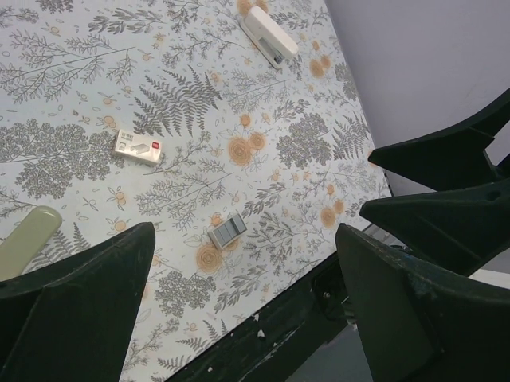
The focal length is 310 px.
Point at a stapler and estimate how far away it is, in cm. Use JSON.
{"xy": [272, 40], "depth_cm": 52.5}
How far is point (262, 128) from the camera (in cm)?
52.9
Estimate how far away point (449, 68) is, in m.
0.60
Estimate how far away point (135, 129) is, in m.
0.40
